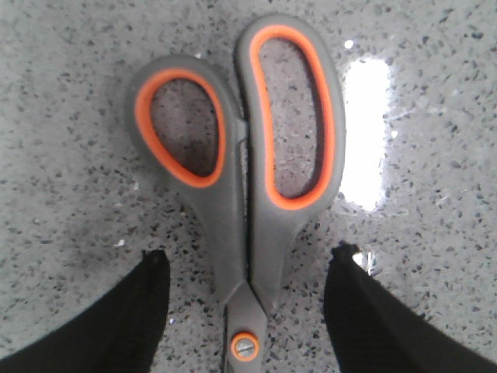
Operator: In which direction and by how much should the end effector translate sideways to align with the scissors at (249, 250), in centimetres? Use a full sentence.
Robot: The left/right gap between the gripper fingers and the scissors at (249, 250) measures 0.1 centimeters right.
Operator: In the direction the fingers point, how far is the scissors at (249, 250) ahead of the jaws, in centimetres? Use a full sentence.
Robot: To be level with the scissors at (249, 250), the gripper must still advance 2.7 centimeters.
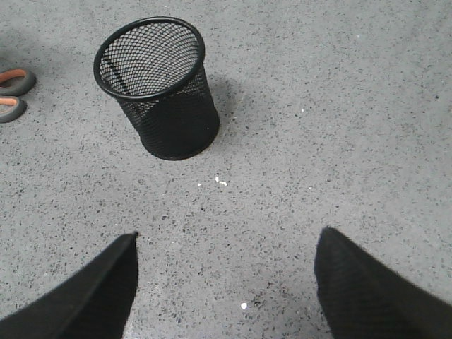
Operator: In which direction and by how much should the end effector translate sideways to align with the scissors at (22, 85), in centimetres? Use a full sentence.
Robot: The left/right gap between the gripper fingers and the scissors at (22, 85) measures 23.5 centimeters left.
Operator: In the direction the fingers point, how far is the scissors at (22, 85) ahead of the jaws, in centimetres? Use a full sentence.
Robot: To be level with the scissors at (22, 85), the gripper must still advance 31.5 centimeters.
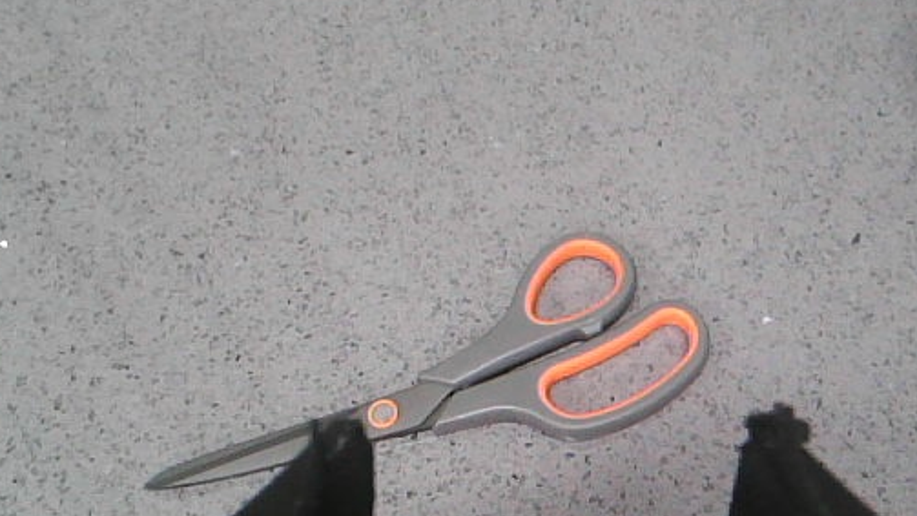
Operator: In which direction and by how much should the end effector translate sideways to align with the scissors at (496, 381), in centimetres? Use a full sentence.
Robot: The left/right gap between the gripper fingers and the scissors at (496, 381) measures 1.9 centimeters left.
Operator: In the direction the fingers point, how far is the scissors at (496, 381) ahead of the jaws, in centimetres? Use a full sentence.
Robot: To be level with the scissors at (496, 381), the gripper must still advance 18.5 centimeters.
